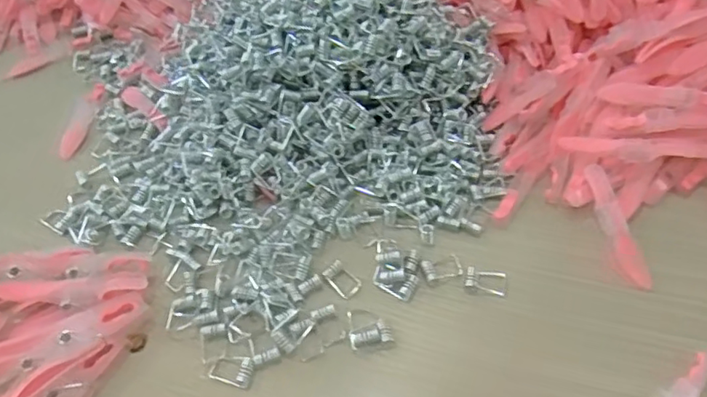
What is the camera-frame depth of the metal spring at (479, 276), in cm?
33.2
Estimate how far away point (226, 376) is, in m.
0.304
